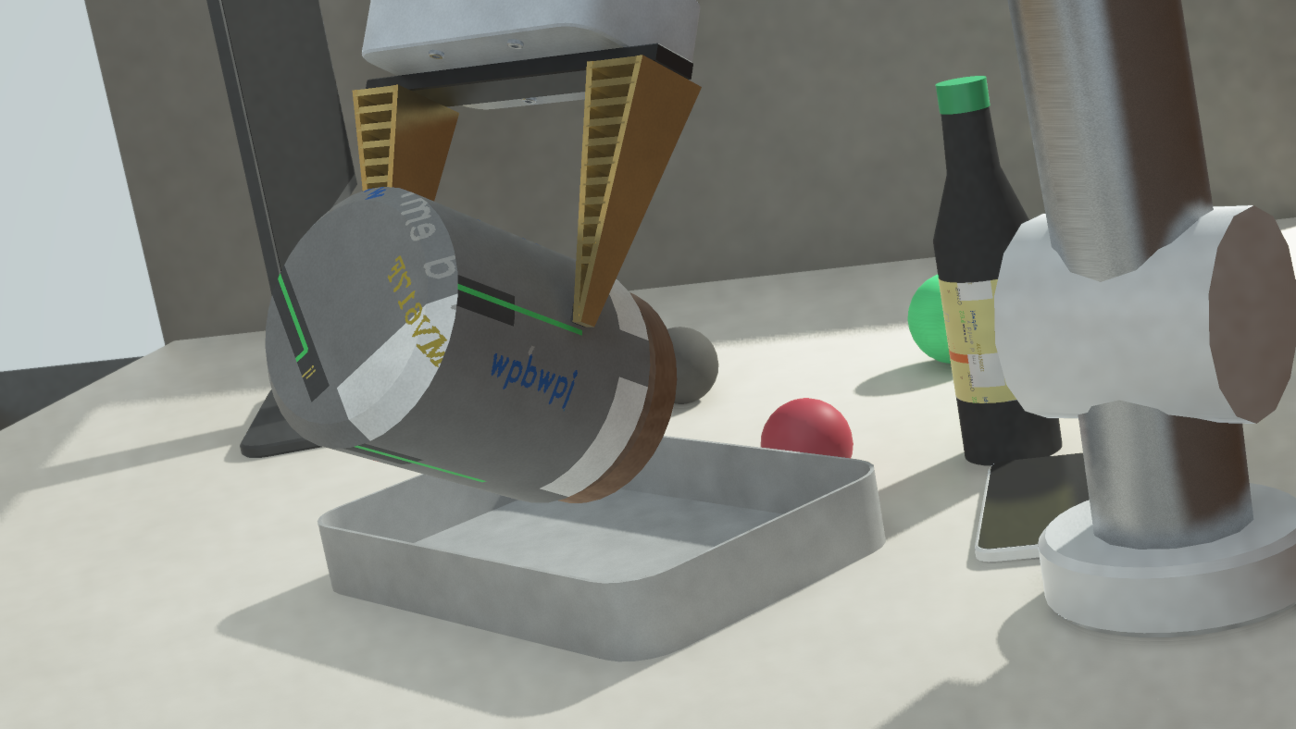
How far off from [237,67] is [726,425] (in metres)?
0.413

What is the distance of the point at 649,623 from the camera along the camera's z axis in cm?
108.5

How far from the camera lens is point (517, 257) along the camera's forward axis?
638 millimetres

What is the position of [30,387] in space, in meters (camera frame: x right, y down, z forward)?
(-1.920, 0.070, 6.670)

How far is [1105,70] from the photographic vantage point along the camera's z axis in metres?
0.951

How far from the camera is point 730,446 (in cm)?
129.1

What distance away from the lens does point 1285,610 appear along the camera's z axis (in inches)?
39.56

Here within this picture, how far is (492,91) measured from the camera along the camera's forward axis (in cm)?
69.1

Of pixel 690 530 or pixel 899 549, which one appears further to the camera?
pixel 690 530

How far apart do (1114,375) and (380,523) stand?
51.9 cm

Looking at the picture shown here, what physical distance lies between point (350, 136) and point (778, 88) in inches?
16.98

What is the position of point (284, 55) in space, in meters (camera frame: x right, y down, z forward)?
(-0.281, -0.240, 1.661)

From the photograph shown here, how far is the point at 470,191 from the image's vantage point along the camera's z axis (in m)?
2.057

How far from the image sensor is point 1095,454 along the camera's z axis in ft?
3.358

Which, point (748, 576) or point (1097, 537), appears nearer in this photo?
point (1097, 537)

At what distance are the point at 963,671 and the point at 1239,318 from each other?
20.6cm
